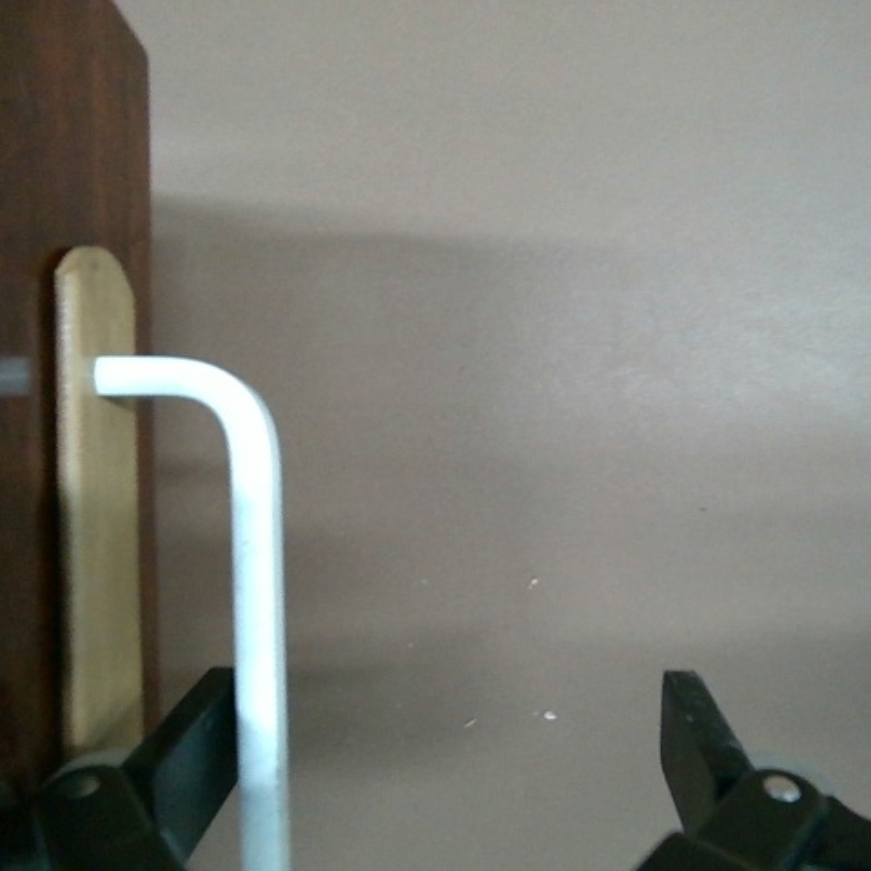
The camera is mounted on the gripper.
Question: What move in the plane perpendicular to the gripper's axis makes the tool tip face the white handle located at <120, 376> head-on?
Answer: left 64 millimeters, then up 77 millimeters

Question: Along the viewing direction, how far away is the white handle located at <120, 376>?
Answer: about 137 millimeters

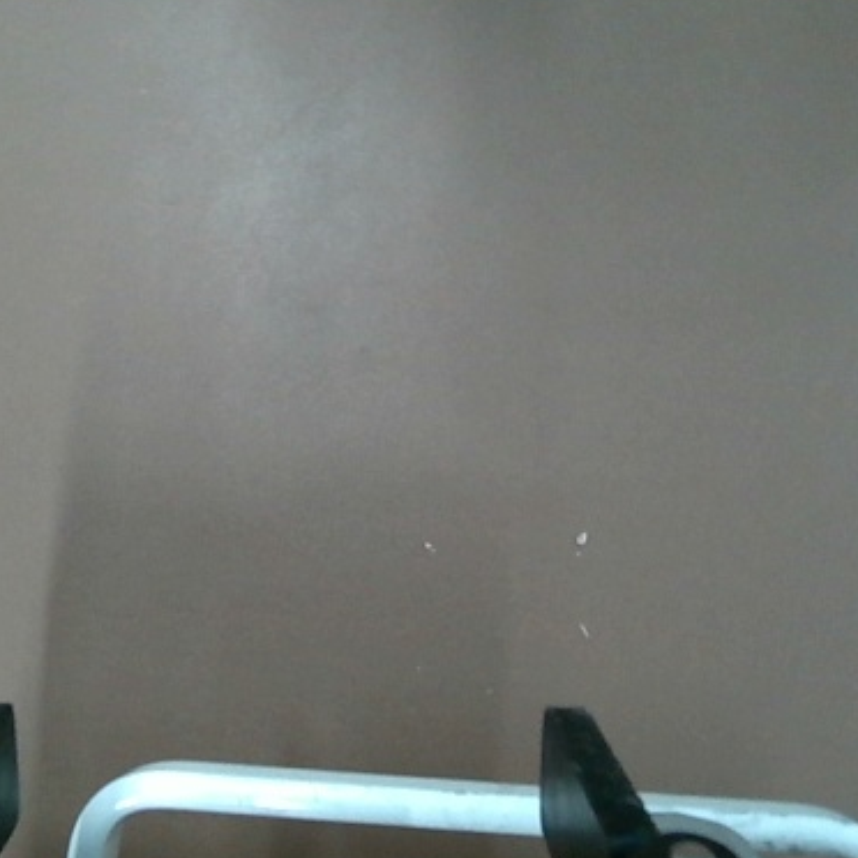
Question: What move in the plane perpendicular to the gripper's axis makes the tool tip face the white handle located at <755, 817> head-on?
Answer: right 93 millimeters, then down 17 millimeters

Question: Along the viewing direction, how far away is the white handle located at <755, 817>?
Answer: about 174 millimeters

